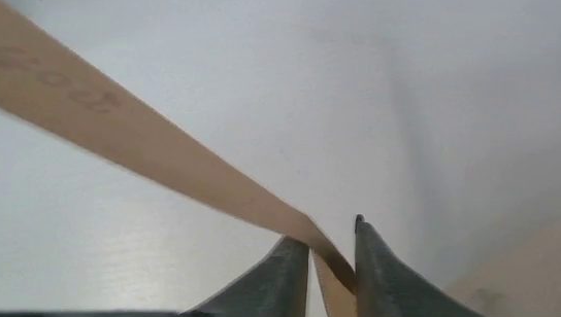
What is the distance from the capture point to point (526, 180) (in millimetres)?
237

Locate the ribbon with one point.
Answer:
(101,124)

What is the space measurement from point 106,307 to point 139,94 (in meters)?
0.128

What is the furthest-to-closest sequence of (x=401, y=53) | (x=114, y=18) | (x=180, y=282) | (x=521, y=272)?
(x=114, y=18) → (x=401, y=53) → (x=180, y=282) → (x=521, y=272)

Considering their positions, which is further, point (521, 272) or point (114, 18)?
point (114, 18)

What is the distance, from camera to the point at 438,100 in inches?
10.31

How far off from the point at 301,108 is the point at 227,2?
9.4cm

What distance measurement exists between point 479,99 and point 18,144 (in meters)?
0.281

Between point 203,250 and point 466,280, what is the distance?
140 millimetres

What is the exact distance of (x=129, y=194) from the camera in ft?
0.881

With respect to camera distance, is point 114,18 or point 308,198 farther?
point 114,18

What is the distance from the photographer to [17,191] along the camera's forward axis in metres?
0.279

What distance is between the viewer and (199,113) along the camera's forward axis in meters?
0.281

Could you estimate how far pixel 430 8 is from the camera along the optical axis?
0.285 metres

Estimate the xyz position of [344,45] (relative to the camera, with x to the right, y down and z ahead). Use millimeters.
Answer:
(42, -72, 284)

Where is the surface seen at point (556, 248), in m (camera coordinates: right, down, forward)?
(0.123, 0.040, 0.182)

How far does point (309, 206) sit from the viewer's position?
25.0 centimetres

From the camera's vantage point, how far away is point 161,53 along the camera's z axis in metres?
0.300
